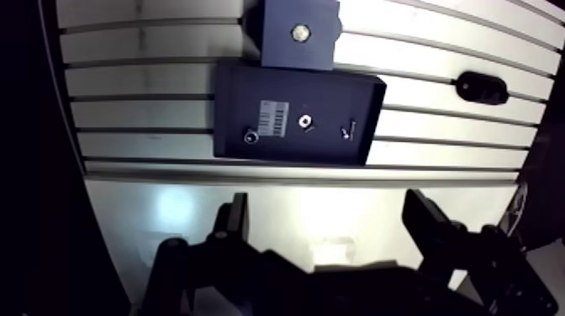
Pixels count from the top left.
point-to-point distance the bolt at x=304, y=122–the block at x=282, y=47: 135mm
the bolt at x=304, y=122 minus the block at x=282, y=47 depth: 115mm
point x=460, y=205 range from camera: 523mm
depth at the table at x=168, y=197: 475mm
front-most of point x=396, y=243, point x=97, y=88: Point x=97, y=88
